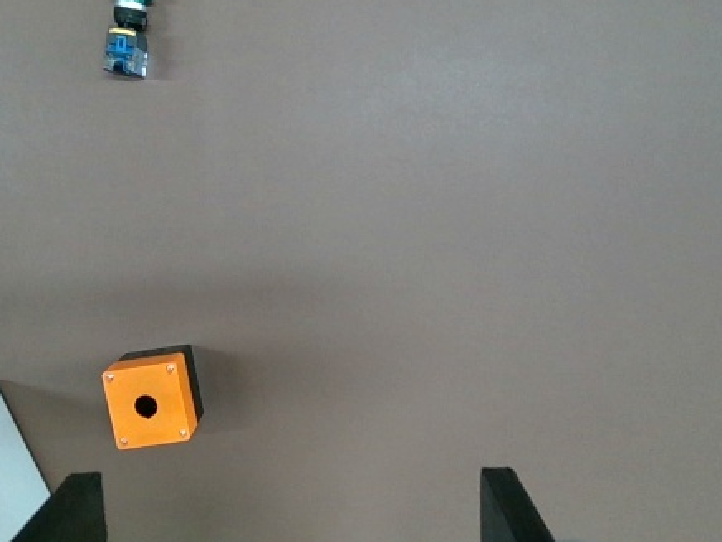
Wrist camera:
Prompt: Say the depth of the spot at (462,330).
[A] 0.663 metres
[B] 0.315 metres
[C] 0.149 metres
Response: [A] 0.663 metres

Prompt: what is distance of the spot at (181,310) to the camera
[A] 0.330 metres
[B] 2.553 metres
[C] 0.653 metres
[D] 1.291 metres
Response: [C] 0.653 metres

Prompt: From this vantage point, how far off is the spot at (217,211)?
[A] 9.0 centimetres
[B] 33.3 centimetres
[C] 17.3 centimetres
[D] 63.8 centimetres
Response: [D] 63.8 centimetres

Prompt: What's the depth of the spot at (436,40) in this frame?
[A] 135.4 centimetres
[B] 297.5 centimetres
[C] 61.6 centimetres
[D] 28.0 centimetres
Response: [C] 61.6 centimetres

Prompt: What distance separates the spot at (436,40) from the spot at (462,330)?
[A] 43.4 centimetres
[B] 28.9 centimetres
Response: [B] 28.9 centimetres

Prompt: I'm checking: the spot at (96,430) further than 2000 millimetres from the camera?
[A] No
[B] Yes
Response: [A] No

